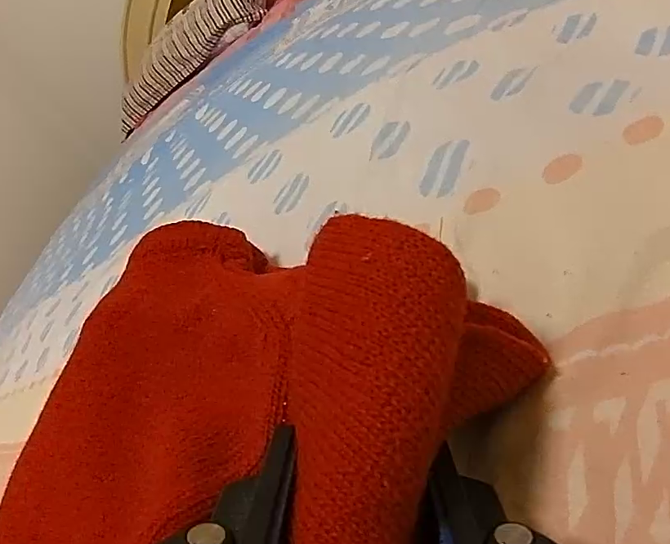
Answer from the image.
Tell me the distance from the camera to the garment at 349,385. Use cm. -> 10.0 cm
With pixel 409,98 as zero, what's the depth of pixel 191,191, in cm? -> 18.3 cm
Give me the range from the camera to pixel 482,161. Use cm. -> 19.5 cm
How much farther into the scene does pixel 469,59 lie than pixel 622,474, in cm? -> 18.2 cm
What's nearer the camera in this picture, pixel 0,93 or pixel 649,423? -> pixel 649,423
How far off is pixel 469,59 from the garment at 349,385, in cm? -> 23.8 cm
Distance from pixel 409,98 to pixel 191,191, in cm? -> 25.6 cm
